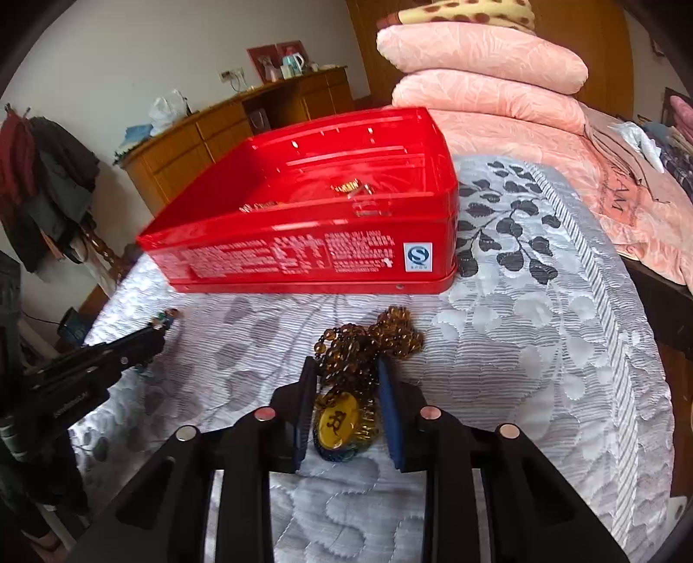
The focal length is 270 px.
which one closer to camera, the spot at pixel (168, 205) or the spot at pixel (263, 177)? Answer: The spot at pixel (168, 205)
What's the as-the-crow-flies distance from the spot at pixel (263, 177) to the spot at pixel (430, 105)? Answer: 638 millimetres
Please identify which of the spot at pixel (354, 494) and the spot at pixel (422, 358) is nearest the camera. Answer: The spot at pixel (354, 494)
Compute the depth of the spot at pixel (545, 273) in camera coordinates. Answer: 145 millimetres
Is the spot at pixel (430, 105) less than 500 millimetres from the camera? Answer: No
